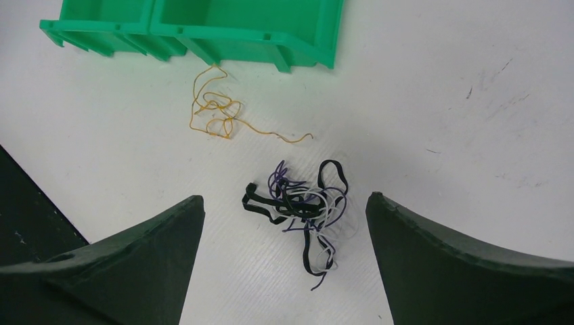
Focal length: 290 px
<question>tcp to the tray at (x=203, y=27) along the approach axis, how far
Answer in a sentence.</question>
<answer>The fingertips would come level with the tray at (x=203, y=27) after a forward move of 7.5 inches.</answer>
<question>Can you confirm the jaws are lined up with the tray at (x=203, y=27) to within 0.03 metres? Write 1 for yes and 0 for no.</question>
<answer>0</answer>
